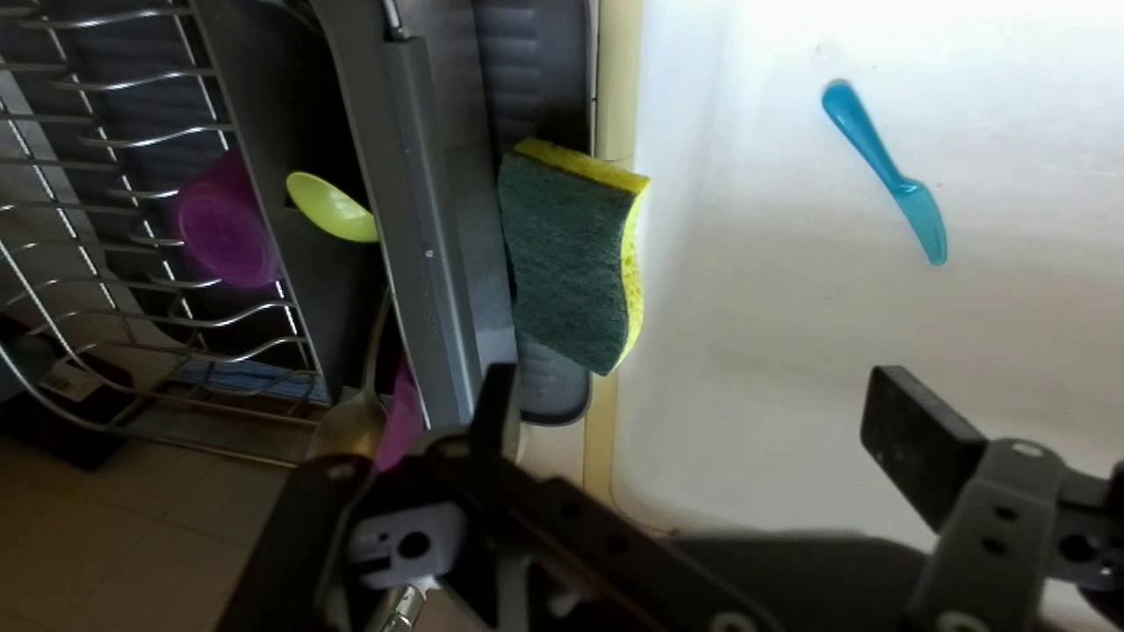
the purple cup camera depth (centimetres): 29
the sponge physical width (centimetres): 7
straight-line distance the blue plastic knife near [891, 176] to the sponge near [571, 255] (centimetres): 31
